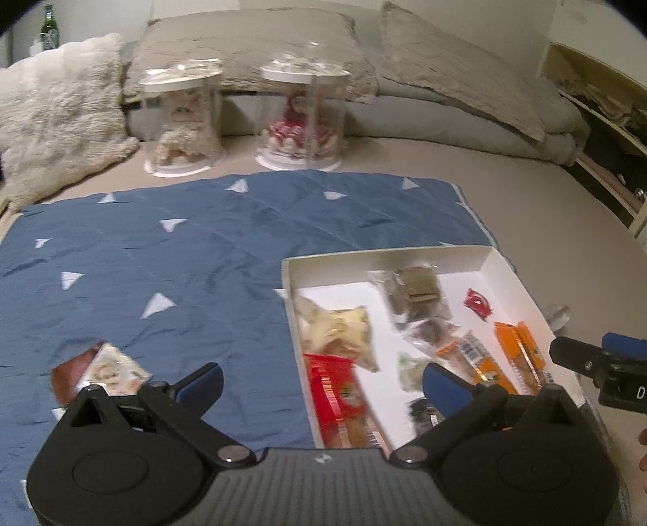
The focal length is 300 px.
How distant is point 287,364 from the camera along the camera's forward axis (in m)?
0.313

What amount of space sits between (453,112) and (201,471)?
106.2 centimetres

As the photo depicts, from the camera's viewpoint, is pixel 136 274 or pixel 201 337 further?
pixel 136 274

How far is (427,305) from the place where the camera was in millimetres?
354

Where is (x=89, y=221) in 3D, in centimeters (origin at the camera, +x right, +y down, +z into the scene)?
(-41.0, -13.0, 40.1)

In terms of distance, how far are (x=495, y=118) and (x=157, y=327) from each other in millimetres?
1137

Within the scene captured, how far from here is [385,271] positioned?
0.390 meters

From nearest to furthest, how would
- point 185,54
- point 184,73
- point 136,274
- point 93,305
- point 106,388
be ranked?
point 106,388 → point 93,305 → point 136,274 → point 184,73 → point 185,54

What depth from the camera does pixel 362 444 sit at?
24.3cm

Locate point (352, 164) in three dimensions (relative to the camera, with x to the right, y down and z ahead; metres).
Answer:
(0.068, -0.306, 0.658)

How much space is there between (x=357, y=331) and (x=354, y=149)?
22.92 inches

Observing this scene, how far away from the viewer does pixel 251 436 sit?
259mm

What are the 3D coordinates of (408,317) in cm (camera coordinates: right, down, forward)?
(10.2, 2.6, 35.3)

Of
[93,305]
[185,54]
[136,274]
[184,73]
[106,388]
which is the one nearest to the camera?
[106,388]

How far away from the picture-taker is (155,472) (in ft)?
0.158

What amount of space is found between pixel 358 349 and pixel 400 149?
2.203 feet

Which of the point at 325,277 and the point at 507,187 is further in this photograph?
the point at 507,187

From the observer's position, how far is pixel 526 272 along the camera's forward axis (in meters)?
0.483

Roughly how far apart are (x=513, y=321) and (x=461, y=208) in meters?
0.274

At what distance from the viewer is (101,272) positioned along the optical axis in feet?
1.141

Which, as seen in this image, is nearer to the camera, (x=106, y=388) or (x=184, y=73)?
(x=106, y=388)

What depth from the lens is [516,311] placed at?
0.374 meters

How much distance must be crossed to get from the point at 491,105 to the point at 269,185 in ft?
2.788
